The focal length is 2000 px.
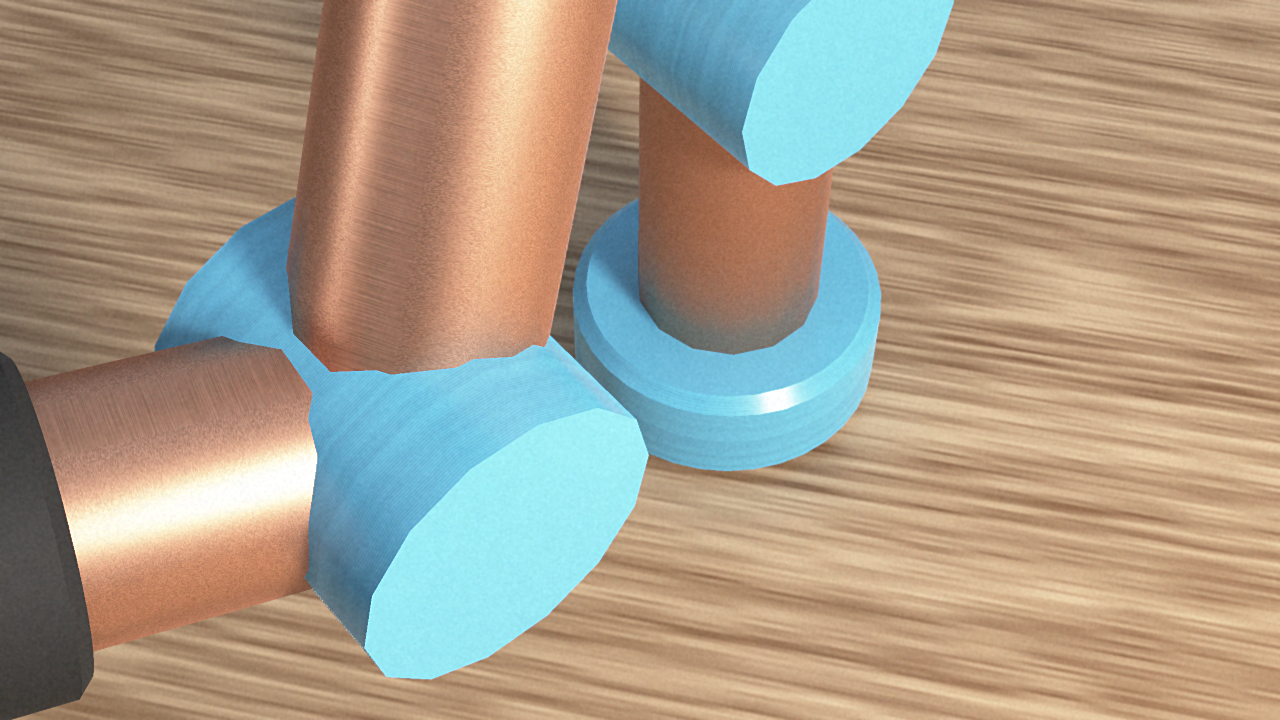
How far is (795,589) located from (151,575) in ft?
0.787

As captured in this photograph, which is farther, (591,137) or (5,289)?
(591,137)

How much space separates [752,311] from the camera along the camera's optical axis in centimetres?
55.1

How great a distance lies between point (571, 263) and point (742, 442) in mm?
98

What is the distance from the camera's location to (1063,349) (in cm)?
61.1

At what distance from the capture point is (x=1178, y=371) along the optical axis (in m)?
0.606

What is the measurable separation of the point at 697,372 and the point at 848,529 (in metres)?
0.063

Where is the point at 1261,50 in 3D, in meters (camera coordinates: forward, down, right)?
(0.691, -0.107, 0.215)

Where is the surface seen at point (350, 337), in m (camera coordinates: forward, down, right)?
(0.367, -0.004, -0.053)

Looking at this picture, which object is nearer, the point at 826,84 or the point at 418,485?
the point at 418,485

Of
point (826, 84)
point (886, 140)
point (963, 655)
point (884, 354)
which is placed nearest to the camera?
point (826, 84)

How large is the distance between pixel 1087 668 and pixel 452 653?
219 millimetres

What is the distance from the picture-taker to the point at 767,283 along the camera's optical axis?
1.780ft

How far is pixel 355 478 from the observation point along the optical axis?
0.362 metres

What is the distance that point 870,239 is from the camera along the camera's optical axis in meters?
0.637

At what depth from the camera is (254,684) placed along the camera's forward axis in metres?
0.539

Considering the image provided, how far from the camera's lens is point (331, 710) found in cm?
53.5

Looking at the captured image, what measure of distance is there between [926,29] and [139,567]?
236 mm

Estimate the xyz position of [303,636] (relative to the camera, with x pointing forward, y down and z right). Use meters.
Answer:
(0.548, 0.076, -0.092)

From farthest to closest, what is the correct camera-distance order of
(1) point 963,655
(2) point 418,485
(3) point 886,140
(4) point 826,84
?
(3) point 886,140 → (1) point 963,655 → (4) point 826,84 → (2) point 418,485

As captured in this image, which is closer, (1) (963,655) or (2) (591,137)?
(1) (963,655)

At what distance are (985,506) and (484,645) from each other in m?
0.217

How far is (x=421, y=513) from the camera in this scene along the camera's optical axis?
355 mm
